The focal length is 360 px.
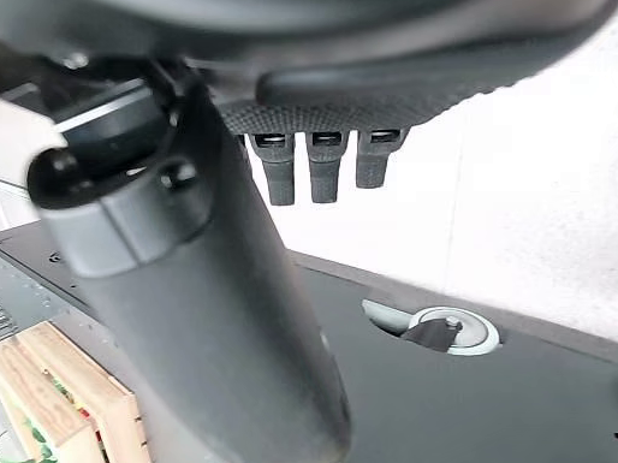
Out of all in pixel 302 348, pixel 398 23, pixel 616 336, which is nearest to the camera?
pixel 398 23

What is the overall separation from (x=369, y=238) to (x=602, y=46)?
41.4 cm

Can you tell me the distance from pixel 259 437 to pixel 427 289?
66.0cm

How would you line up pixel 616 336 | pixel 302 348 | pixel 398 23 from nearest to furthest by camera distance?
1. pixel 398 23
2. pixel 302 348
3. pixel 616 336

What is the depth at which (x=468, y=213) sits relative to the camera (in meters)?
0.60

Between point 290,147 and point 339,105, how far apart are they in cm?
7.1

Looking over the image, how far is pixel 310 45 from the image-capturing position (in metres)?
0.05

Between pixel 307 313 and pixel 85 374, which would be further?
pixel 85 374

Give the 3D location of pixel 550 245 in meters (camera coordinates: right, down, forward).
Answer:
(0.349, 0.021, 0.556)

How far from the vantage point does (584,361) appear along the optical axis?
535mm

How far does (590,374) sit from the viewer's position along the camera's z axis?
51.2 cm

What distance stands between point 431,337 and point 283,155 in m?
0.53

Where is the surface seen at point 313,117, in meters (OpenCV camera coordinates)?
(0.001, -0.024, 0.075)

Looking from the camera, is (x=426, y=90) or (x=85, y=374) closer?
(x=426, y=90)

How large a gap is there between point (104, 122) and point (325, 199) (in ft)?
0.47

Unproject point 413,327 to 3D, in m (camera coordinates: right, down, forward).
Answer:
(0.169, 0.159, 0.607)

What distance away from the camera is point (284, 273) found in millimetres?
65

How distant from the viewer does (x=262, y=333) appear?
0.194ft

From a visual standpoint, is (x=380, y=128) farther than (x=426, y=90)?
Yes

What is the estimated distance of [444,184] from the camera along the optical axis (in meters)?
0.61

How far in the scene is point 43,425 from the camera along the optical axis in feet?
1.91

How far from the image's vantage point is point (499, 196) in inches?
22.41

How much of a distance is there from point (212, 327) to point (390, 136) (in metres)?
0.09
